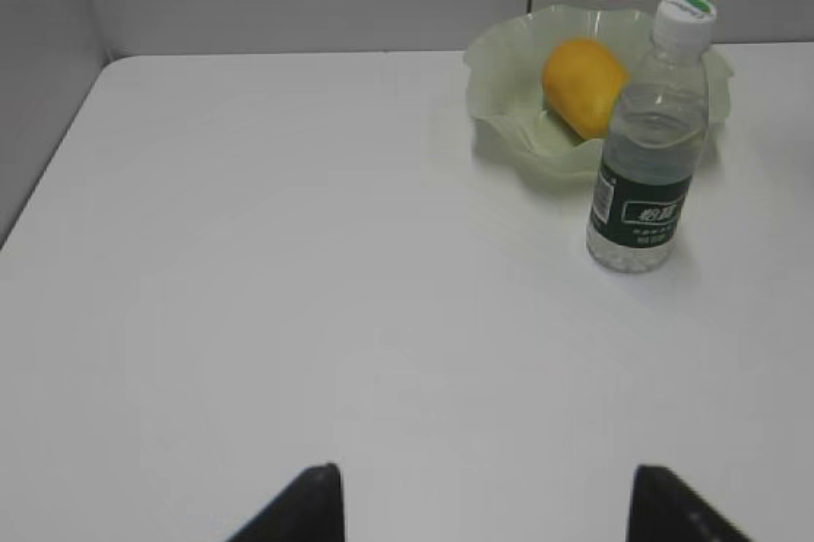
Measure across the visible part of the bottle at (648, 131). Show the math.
True span ≈ 5.5 cm
Opposite edges: (610, 119), (701, 148)
Span in pixels = sqrt((701 - 610)^2 + (148 - 119)^2) = 96 px
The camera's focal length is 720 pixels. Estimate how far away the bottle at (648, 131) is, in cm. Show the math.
Distance from the camera = focal length * true span / span in pixels = 720 * 5.5 / 96 = 41.2 cm
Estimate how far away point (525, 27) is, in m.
0.61
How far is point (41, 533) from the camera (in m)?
0.36
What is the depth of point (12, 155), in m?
0.51
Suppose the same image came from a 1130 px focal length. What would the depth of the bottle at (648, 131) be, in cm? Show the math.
Distance from the camera = focal length * true span / span in pixels = 1130 * 5.5 / 96 = 64.7 cm
